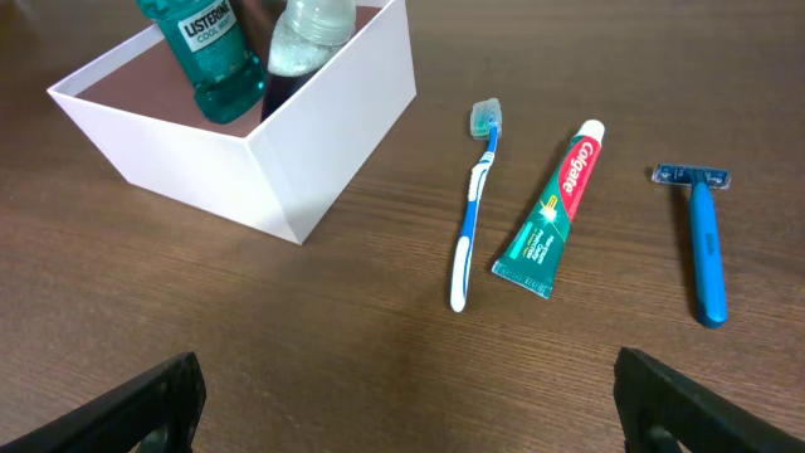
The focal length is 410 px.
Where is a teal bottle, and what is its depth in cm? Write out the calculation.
Location: (203, 32)
Edge pixels: (180, 63), (240, 27)
Size in the image = sqrt((240 - 180)^2 + (63 - 27)^2) = 70 px
Real size: about 6.2 cm
Distance = focal length * real size / size in the image = 410 * 6.2 / 70 = 36.3 cm
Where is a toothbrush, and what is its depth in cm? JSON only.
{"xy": [487, 115], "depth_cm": 32.6}
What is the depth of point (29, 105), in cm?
49.1
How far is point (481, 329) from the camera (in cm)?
22.5
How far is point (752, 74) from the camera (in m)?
0.333
